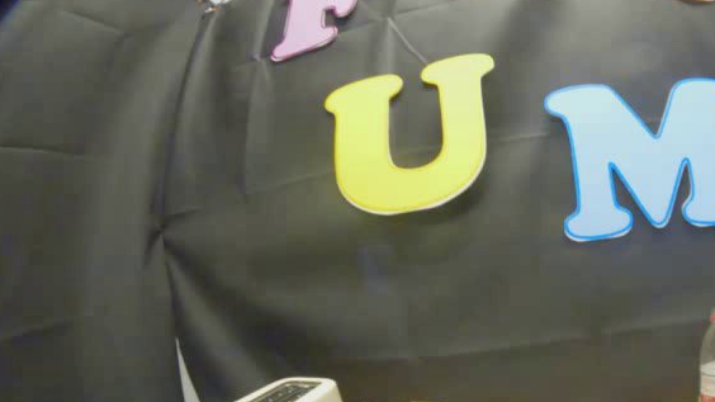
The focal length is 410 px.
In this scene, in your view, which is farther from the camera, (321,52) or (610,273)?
(321,52)

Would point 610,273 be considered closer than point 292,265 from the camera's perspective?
Yes

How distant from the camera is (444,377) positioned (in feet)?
2.195

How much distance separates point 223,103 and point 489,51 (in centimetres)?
69.1

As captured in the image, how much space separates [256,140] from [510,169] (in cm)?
59.0

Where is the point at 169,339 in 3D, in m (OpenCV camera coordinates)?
(-0.502, 0.340, 0.886)

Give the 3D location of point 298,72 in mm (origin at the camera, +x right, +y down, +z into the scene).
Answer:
(-165, -351, 948)

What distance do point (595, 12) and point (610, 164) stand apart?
39.4 centimetres

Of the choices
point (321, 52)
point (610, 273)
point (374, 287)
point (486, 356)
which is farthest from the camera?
point (321, 52)

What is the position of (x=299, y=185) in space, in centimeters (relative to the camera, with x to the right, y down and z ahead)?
(-12.4, -3.8, 85.5)

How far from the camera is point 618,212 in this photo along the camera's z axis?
0.569 metres

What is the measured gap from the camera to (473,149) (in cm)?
69.8

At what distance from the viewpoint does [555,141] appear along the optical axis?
0.635m

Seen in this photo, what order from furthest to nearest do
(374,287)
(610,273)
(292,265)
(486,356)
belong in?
(292,265)
(374,287)
(486,356)
(610,273)

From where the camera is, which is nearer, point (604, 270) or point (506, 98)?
point (604, 270)

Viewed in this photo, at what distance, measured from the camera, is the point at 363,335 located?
75.1 centimetres

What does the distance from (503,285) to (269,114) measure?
2.266 feet

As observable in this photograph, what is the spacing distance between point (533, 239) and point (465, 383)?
0.328 metres

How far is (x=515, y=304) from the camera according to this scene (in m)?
0.625

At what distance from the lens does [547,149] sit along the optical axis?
639mm

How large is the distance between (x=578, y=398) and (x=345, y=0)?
1171mm

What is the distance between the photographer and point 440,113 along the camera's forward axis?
0.757m

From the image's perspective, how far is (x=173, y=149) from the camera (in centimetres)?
107.5
